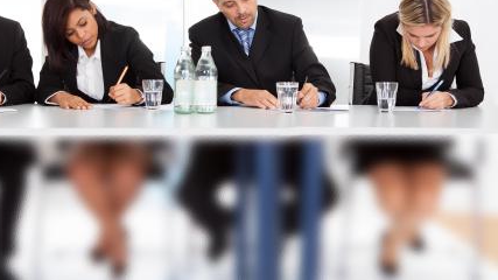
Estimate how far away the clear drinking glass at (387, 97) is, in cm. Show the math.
Endpoints: (386, 81), (386, 112)
Real span ~ 10.6 cm
Apparent span = 112 - 81 = 31 px
Focal length ~ 660 px
Distance = focal length * real span / apparent span = 660 * 10.6 / 31 = 225.7 cm
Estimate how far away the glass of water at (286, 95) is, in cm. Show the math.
Endpoints: (287, 81), (287, 113)
Real span ~ 10.4 cm
Apparent span = 113 - 81 = 32 px
Distance = focal length * real span / apparent span = 660 * 10.4 / 32 = 214.5 cm
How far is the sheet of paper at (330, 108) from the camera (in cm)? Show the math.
Endpoints: (315, 108), (349, 108)
Real span ~ 12.5 cm
Apparent span = 349 - 315 = 34 px
Distance = focal length * real span / apparent span = 660 * 12.5 / 34 = 242.6 cm
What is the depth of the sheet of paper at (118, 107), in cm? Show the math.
Endpoints: (91, 106), (172, 107)
Real span ~ 29.6 cm
Apparent span = sqrt((172 - 91)**2 + (107 - 106)**2) = 81 px
Distance = focal length * real span / apparent span = 660 * 29.6 / 81 = 241.2 cm
